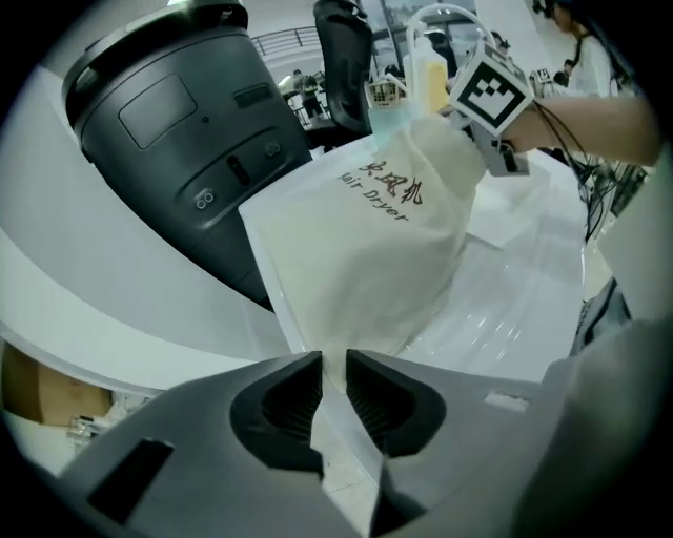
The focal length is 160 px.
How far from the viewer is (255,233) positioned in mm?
221

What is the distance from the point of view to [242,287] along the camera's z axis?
1.671 feet

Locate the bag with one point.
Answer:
(378,243)

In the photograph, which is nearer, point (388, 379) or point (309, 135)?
point (388, 379)

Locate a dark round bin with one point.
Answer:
(200, 138)

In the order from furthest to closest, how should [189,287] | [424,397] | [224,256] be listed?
[224,256] → [189,287] → [424,397]

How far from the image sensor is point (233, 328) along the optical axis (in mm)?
341

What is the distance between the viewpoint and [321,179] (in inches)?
11.18

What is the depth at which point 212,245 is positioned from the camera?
0.378 metres

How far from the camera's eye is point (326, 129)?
0.652m

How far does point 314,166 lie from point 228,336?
1.377 ft

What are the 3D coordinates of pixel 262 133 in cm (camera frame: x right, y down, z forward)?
(-19.6, -37.0, 32.8)

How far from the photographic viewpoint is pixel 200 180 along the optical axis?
0.280 meters

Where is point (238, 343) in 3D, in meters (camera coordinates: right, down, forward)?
(-0.227, 0.170, 0.319)

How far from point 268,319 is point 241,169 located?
19.61 inches

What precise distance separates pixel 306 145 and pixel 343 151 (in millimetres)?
256

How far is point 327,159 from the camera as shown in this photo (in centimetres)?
30.7

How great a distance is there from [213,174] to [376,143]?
1.291 feet

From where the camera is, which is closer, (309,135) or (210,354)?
(210,354)
